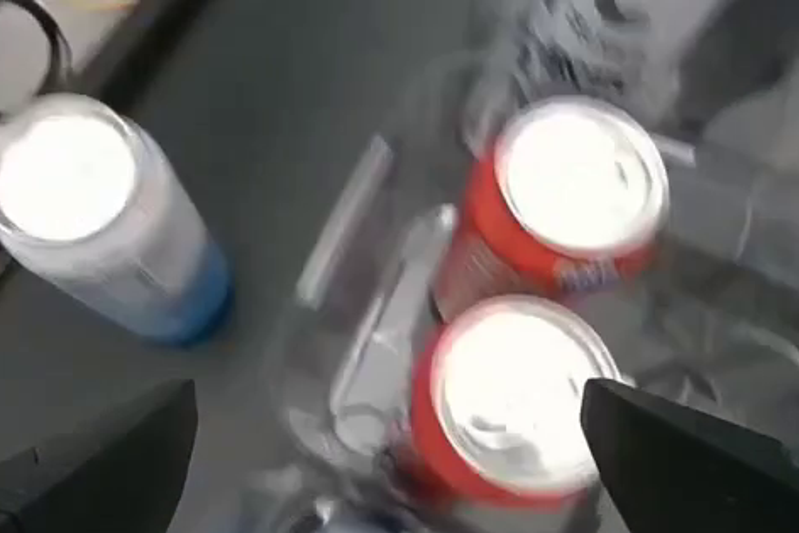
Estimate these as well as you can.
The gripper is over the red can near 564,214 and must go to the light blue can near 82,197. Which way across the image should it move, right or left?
Left.
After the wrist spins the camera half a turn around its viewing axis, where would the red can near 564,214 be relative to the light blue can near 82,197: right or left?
Left.
